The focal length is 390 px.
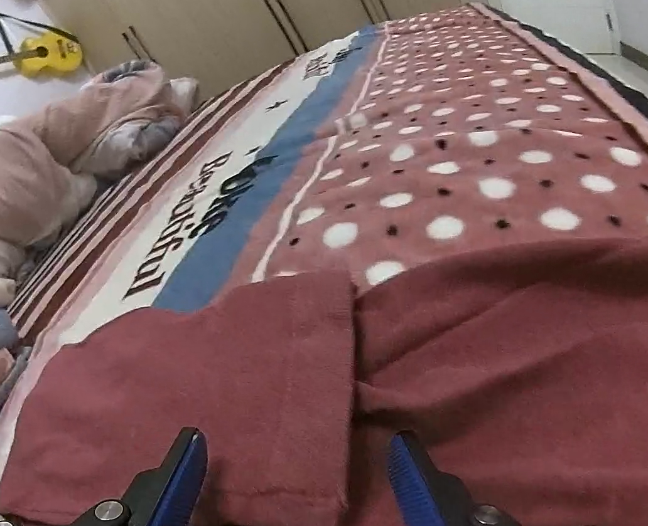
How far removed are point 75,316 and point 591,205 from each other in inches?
17.65

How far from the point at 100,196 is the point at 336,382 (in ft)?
3.45

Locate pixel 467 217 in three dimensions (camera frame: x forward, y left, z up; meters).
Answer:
(0.189, -0.073, 0.025)

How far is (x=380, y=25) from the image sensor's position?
38.59 inches

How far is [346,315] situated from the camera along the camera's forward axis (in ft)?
0.46

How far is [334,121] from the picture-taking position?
1.358 feet

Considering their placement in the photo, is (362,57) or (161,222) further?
(362,57)

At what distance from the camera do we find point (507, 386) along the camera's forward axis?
10.6cm

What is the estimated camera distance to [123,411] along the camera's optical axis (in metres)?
0.15

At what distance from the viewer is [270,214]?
0.29 meters

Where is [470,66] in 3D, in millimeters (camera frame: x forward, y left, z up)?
(406, -179, 247)

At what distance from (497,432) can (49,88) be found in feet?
8.72

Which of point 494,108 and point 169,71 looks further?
point 169,71

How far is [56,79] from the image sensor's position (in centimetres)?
181.2

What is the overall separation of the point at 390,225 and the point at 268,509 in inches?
6.07

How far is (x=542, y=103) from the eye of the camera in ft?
0.85

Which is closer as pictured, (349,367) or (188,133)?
(349,367)
